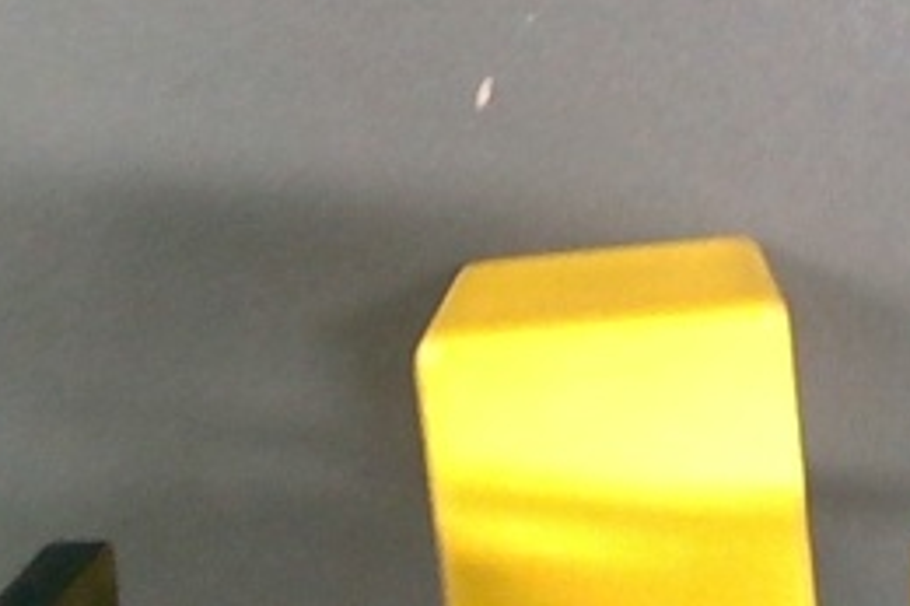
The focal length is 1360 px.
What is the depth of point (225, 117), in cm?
22.7
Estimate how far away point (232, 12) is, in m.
0.226
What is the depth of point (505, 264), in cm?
22.5
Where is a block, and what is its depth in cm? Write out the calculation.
Location: (610, 460)
Opposite edges: (430, 481), (803, 446)
Size in the image = sqrt((803 - 430)^2 + (481 - 446)^2) = 375 px
Actual size ≈ 4.9 cm
Depth = focal length * actual size / size in the image = 1360 * 4.9 / 375 = 17.8 cm
